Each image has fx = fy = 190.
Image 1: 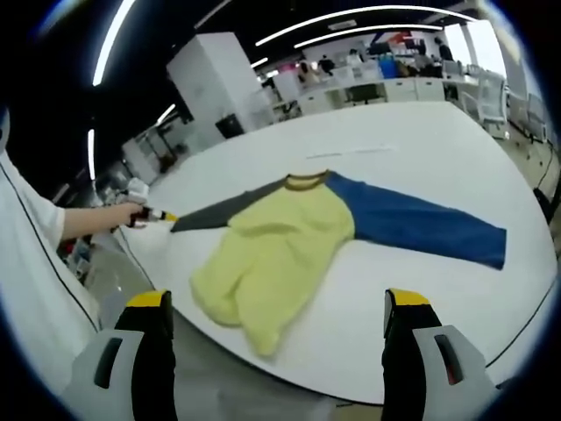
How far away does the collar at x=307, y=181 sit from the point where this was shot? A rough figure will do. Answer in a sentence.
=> The camera sees the collar at x=307, y=181 at a depth of 49 centimeters.
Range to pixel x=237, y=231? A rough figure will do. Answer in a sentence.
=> From where the picture was taken, pixel x=237, y=231 is about 43 centimeters away.
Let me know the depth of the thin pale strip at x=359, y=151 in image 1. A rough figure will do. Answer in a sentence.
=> Looking through the camera, the thin pale strip at x=359, y=151 in image 1 is about 50 centimeters away.
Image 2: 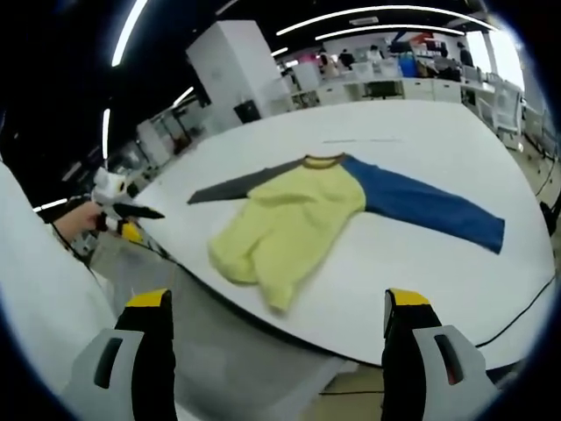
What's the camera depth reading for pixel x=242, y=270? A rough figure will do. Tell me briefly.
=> The camera sees pixel x=242, y=270 at a depth of 32 centimeters.
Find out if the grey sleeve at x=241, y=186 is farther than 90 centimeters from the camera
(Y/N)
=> N
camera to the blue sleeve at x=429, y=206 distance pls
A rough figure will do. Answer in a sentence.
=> The estimated depth of the blue sleeve at x=429, y=206 from the camera is 26 centimeters.
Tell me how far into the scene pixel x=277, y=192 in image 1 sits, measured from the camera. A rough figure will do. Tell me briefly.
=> Pixel x=277, y=192 in image 1 sits 51 centimeters from the camera.
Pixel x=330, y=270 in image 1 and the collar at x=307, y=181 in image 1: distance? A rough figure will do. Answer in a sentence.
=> The segment joining pixel x=330, y=270 in image 1 and the collar at x=307, y=181 in image 1 has a length of 27 centimeters.
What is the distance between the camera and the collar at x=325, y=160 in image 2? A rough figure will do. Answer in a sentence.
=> The image puts the collar at x=325, y=160 in image 2 at a depth of 51 centimeters.
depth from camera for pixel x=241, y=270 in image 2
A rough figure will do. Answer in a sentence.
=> The camera is separated from pixel x=241, y=270 in image 2 by 31 centimeters.
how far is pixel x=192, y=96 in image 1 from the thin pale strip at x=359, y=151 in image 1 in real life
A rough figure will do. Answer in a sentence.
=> Measured point to point, the thin pale strip at x=359, y=151 in image 1 and pixel x=192, y=96 in image 1 are 342 centimeters apart.
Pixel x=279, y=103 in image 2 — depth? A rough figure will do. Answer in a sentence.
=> Measured from the camera, pixel x=279, y=103 in image 2 is 292 centimeters away.
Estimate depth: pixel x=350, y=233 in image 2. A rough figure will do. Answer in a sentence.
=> The z-distance from the camera to pixel x=350, y=233 in image 2 is 30 centimeters.
